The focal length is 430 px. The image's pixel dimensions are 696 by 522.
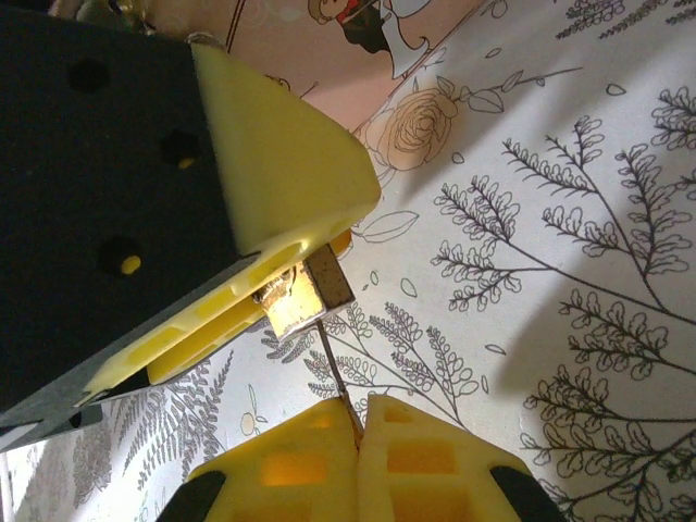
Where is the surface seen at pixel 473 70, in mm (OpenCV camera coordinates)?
(34, -53, 117)

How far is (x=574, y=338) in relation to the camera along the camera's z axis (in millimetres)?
83

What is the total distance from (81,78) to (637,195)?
98mm

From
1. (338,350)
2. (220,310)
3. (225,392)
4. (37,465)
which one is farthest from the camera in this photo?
(37,465)

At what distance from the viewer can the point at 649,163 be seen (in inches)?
3.17

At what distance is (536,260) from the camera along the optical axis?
92 millimetres

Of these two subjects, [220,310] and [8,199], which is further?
[220,310]

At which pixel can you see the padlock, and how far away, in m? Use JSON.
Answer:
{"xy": [299, 297], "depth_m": 0.088}

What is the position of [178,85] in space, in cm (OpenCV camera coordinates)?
(-2.6, -2.7, 6.4)

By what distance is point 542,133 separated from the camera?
0.10 meters

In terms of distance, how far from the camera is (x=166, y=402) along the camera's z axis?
0.20 meters

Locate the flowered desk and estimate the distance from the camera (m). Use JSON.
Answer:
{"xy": [566, 218], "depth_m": 0.089}

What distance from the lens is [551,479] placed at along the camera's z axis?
79 millimetres

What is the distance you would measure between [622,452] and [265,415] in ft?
0.35

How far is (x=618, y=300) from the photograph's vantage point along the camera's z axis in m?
0.08

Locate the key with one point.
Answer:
(335, 375)

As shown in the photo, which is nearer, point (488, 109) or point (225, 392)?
point (488, 109)

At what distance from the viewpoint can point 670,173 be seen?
7.8cm

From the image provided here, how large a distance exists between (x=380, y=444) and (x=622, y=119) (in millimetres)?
80

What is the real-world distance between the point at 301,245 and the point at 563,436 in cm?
6.1
